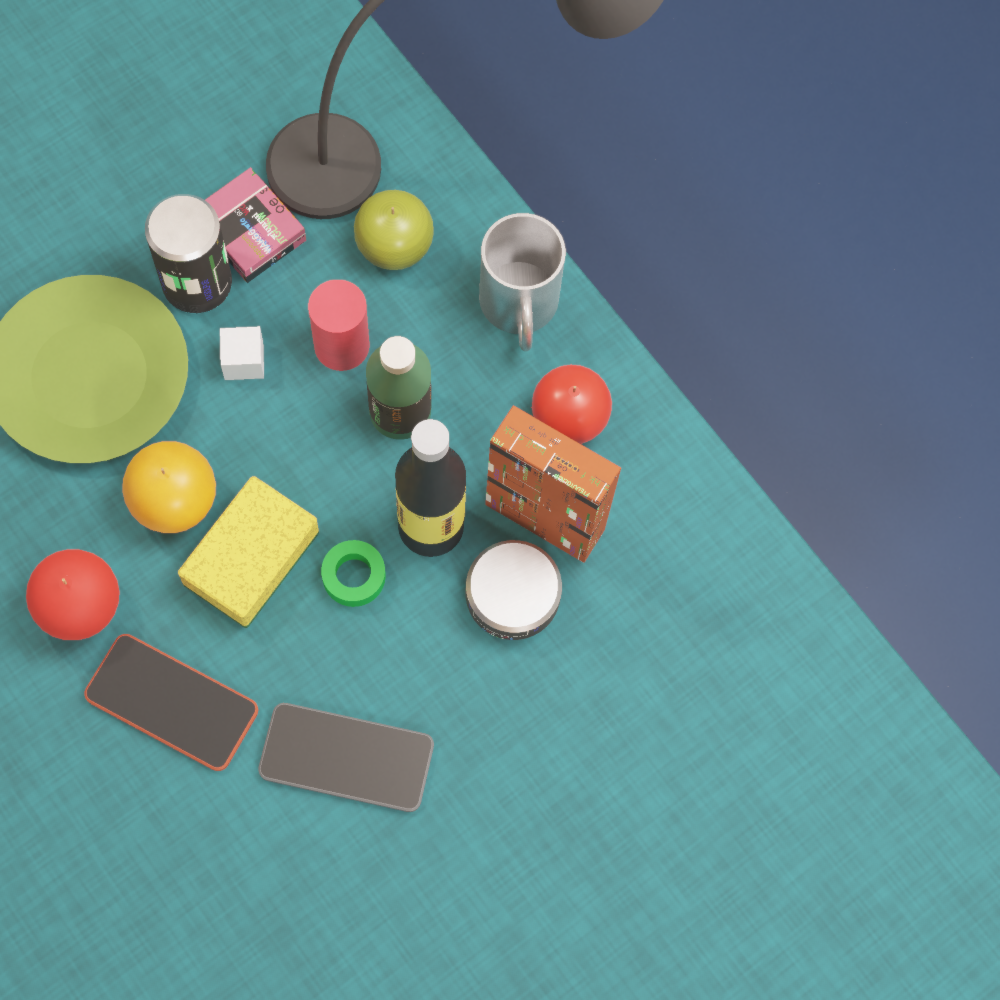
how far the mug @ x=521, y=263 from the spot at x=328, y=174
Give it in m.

Roughly 0.2 metres.

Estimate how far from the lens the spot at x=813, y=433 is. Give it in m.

About 2.5 metres from the camera.

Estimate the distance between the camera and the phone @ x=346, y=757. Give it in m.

I'd estimate 1.7 metres.

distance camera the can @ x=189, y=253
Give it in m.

The camera is 1.7 metres from the can @ x=189, y=253.

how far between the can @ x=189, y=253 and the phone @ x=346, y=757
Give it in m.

Estimated: 0.5 metres.

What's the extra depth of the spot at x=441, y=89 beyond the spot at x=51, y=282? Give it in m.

Estimated 0.8 metres.

